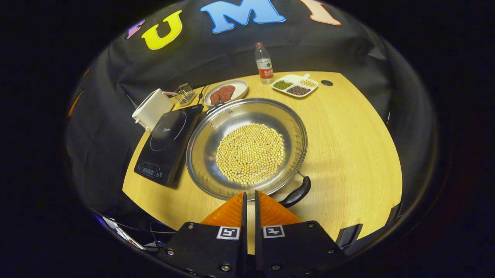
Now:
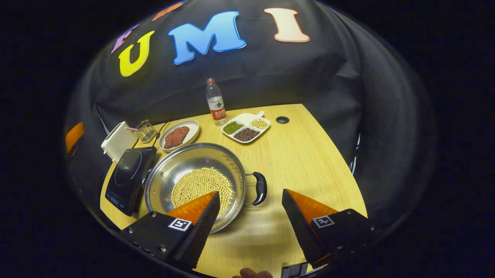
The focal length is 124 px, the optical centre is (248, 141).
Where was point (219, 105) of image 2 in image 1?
[268, 65]
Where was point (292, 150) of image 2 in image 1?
[341, 107]
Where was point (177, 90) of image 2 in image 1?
[218, 54]
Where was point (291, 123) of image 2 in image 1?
[335, 86]
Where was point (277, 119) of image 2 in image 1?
[322, 82]
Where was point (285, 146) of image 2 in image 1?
[335, 103]
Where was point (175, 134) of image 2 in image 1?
[222, 92]
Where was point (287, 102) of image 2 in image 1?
[328, 70]
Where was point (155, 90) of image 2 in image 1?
[193, 56]
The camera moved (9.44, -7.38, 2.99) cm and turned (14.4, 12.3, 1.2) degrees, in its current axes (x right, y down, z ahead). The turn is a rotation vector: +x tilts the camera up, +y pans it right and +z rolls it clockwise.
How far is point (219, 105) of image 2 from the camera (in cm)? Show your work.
In image 1: (268, 65)
Lens distortion: too large to triangulate
Depth by eye ≈ 45.3 cm
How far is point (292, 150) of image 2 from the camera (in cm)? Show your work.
In image 1: (341, 107)
Lens distortion: too large to triangulate
Depth by eye ≈ 35.4 cm
